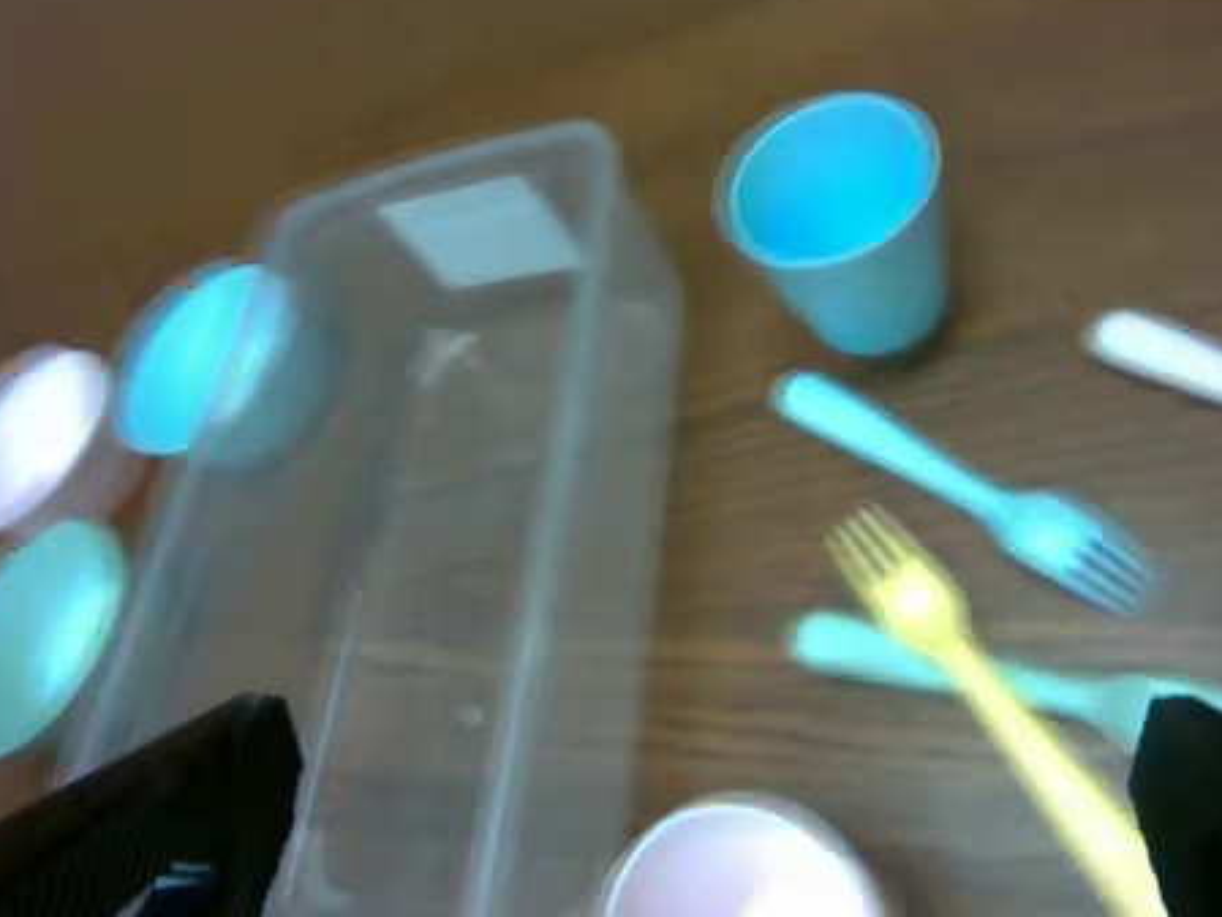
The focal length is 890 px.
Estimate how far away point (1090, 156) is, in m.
0.37
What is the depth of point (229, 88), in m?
0.61
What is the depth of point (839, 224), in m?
0.35
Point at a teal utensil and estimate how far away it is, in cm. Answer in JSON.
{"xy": [839, 646], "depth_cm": 31.3}
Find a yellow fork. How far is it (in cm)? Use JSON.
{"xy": [902, 580], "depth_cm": 30.8}
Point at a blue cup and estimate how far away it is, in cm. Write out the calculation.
Pixel: (828, 186)
Edges: (823, 97), (838, 349)
Apparent size = √((838 - 823)² + (349 - 97)²) = 252 px
Physical size ≈ 9.6 cm
Depth = focal length × physical size / apparent size = 890 × 9.6 / 252 = 33.9 cm
